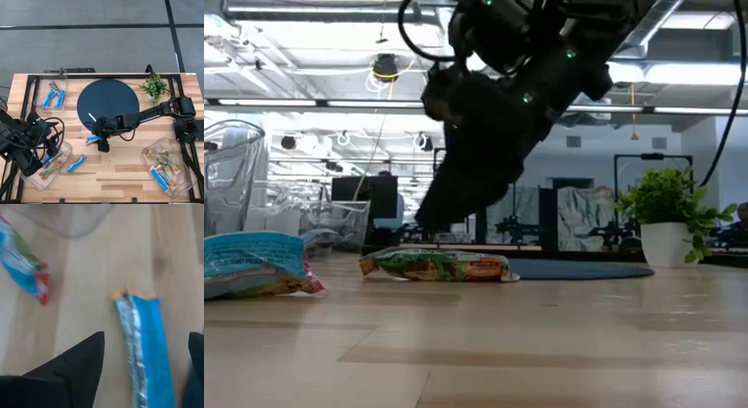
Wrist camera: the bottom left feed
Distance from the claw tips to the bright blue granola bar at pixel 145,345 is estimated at 1.2 in.
